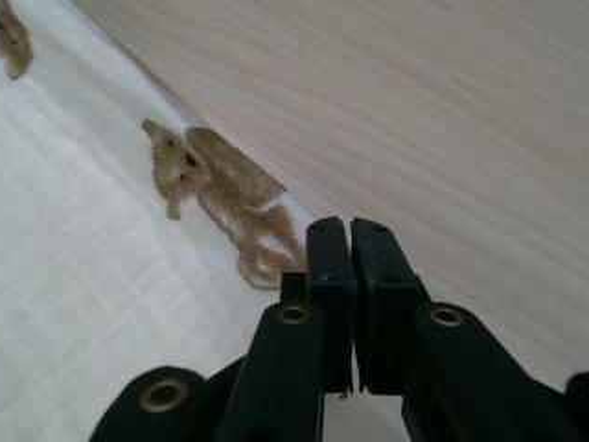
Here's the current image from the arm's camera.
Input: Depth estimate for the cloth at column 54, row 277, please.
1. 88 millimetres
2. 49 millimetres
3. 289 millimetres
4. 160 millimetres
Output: 4
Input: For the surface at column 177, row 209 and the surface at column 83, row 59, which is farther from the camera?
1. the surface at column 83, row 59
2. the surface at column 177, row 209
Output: 1
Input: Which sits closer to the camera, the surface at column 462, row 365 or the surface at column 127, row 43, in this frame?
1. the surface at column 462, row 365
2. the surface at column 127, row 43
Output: 1
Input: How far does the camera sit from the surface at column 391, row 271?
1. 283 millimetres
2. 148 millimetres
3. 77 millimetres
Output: 3
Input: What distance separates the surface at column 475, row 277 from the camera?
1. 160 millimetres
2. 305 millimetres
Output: 1
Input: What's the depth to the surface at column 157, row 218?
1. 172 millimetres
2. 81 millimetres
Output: 1
